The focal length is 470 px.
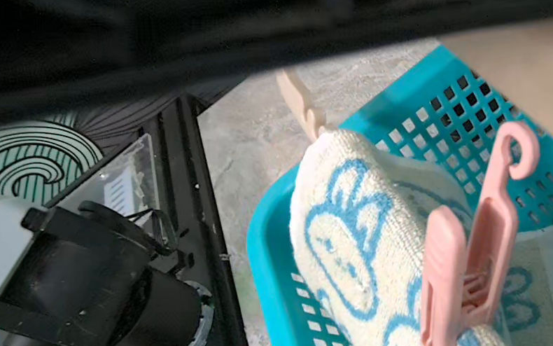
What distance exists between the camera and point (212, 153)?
56.6cm

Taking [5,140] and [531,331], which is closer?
[531,331]

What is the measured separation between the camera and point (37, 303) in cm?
32.8

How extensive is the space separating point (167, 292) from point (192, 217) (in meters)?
0.122

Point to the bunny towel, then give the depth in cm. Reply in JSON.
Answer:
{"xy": [363, 251], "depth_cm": 18.1}

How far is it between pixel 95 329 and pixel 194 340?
3.46 inches

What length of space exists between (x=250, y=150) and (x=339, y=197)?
33.9 cm

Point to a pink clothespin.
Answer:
(465, 259)

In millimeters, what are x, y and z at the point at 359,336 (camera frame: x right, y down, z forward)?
(33, 59, 182)

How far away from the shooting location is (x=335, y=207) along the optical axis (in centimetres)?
19.4

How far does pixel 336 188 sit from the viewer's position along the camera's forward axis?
0.194 m

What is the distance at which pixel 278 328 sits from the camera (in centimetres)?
24.9

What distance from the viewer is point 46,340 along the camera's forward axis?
330 mm

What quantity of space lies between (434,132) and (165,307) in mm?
234

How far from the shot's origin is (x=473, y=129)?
302 mm

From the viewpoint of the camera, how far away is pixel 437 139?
298mm

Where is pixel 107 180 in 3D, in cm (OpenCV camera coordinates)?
(-19.3, 0.7, 66.6)

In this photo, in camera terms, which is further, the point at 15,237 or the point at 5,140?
the point at 5,140
